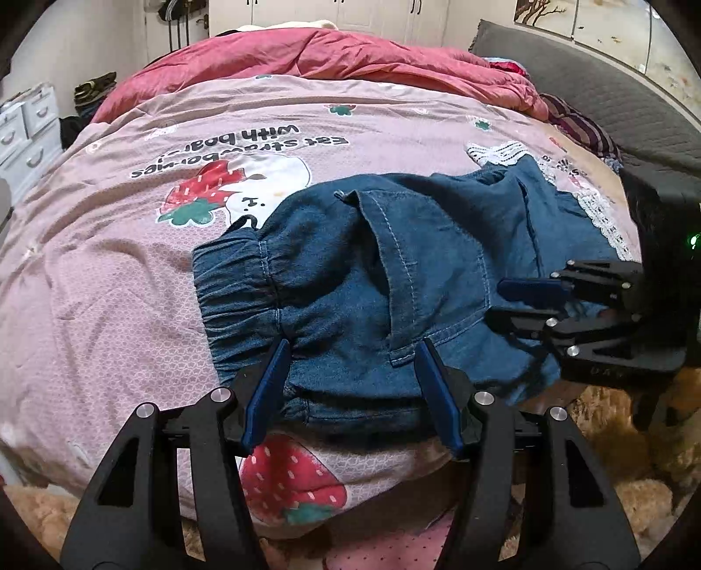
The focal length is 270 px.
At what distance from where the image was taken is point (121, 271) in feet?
0.47

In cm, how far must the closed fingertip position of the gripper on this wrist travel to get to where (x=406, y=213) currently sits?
8.6

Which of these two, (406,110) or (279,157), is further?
(406,110)

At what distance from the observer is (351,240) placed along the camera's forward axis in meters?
0.13

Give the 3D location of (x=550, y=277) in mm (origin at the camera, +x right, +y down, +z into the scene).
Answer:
(151, -1, 162)

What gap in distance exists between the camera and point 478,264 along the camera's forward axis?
176mm

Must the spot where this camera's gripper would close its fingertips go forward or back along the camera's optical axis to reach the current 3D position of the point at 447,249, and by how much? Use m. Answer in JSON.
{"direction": "forward", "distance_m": 0.034}

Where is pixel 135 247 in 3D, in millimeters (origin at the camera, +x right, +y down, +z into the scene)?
(-160, -24, 154)

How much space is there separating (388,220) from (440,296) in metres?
0.05

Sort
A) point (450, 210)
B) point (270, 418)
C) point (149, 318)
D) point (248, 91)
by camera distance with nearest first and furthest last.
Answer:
point (270, 418) < point (149, 318) < point (450, 210) < point (248, 91)

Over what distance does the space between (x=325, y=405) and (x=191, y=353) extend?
0.08 metres

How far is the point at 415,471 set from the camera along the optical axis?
4.98 inches

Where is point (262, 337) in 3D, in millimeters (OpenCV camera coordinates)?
(-38, 26, 113)

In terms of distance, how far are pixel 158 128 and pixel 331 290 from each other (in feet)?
1.53

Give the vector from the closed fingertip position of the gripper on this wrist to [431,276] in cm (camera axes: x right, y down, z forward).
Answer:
(4.5, -3.6, 1.0)

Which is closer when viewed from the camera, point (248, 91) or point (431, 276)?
point (431, 276)

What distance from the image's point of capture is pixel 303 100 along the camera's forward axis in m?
0.40

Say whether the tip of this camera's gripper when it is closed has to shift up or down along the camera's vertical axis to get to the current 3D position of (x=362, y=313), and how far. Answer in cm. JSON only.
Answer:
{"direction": "up", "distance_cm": 2.0}

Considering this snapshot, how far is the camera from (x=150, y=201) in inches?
8.18

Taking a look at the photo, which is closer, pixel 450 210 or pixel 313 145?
pixel 450 210

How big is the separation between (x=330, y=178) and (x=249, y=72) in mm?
628

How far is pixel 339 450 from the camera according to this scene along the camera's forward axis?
11.8 centimetres

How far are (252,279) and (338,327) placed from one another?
0.04 m

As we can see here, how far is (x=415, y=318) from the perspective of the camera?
0.13m

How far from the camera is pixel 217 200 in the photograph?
208 millimetres

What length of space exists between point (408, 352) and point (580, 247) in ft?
0.81

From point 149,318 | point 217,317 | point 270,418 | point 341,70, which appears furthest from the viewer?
point 341,70
